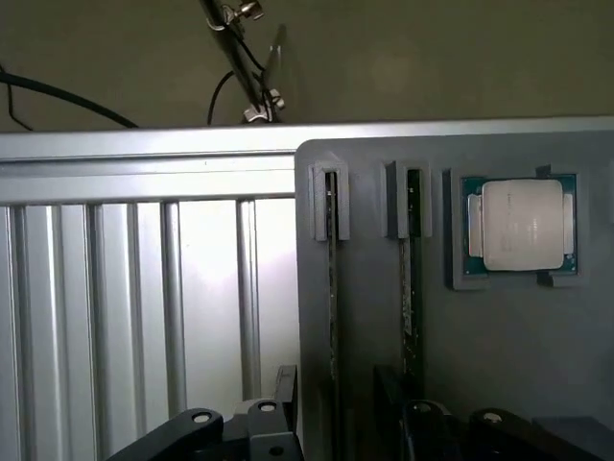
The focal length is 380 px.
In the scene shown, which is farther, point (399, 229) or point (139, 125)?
point (139, 125)

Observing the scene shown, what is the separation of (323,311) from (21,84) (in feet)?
1.00

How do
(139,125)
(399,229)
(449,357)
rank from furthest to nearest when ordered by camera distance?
(139,125), (449,357), (399,229)

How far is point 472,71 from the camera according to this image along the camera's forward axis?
1.05 meters

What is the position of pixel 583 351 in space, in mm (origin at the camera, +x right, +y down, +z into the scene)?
(140, 59, 188)

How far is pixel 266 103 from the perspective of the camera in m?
0.64

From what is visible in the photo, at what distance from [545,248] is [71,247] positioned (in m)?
0.23

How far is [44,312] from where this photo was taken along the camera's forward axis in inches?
7.73

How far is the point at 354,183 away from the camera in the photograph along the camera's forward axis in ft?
0.61

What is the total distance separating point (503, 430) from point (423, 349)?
0.299 ft

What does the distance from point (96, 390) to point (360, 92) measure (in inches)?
39.83

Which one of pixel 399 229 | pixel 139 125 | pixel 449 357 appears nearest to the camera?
pixel 399 229

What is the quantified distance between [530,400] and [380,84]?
3.287ft

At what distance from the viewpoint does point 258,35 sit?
1.04m

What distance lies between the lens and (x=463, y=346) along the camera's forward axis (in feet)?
0.62

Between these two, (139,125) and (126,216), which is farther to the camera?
(139,125)

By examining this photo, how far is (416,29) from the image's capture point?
1.05m

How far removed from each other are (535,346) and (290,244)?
0.13 m

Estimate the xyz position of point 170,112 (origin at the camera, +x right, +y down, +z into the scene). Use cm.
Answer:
(-37.7, -33.9, 104.3)

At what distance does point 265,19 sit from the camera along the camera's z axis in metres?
1.04

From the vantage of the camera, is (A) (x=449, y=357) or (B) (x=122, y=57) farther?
(B) (x=122, y=57)

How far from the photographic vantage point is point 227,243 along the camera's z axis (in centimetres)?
19.7

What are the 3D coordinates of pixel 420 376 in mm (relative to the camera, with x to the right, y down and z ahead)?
(54, 67, 178)
